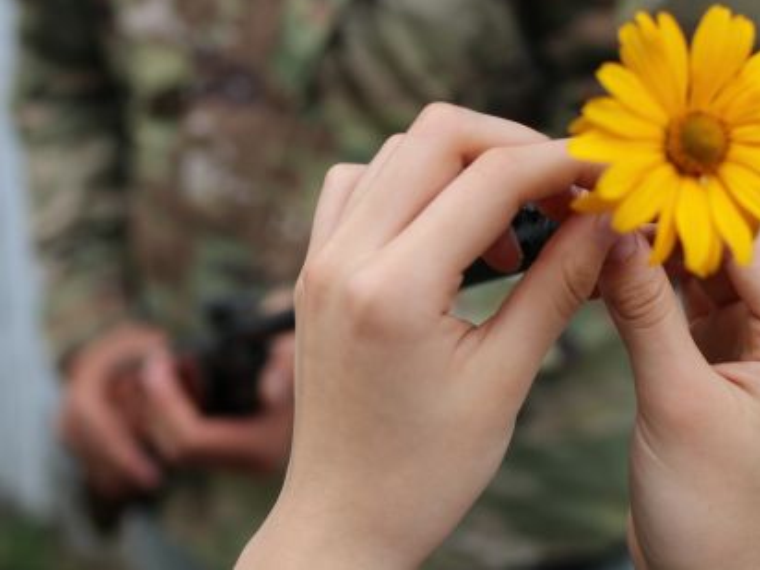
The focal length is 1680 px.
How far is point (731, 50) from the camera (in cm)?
43.4
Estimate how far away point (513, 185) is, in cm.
44.8
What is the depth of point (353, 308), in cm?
44.4
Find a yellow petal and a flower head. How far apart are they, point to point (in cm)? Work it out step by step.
Yellow petal: pixel (718, 52), depth ≈ 43.4 cm
Flower head: pixel (700, 139), depth ≈ 43.1 cm
Difference in the image plane ≈ 2.3 cm
Depth difference = 43.4 − 43.1 = 0.3 cm
Straight-line distance = √(difference in the image plane² + depth difference²) = √(2.3² + 0.3²) = 2.3 cm
